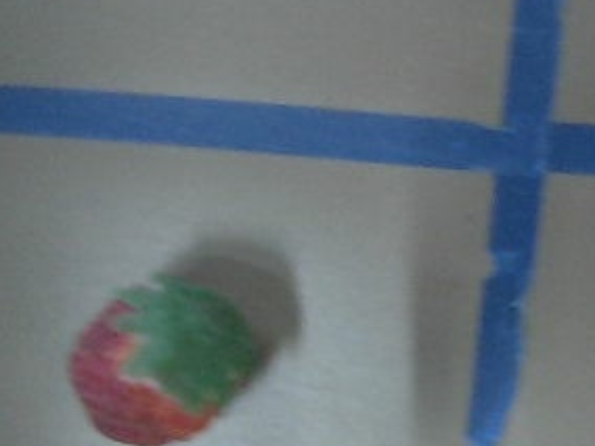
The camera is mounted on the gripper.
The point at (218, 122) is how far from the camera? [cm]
Around 20.0 cm
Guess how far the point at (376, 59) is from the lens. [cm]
Around 19.3 cm
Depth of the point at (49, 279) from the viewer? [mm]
Around 211 mm
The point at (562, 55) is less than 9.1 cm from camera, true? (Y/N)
N
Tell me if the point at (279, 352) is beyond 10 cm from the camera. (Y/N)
Y
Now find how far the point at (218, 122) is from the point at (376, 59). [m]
Around 0.034 m
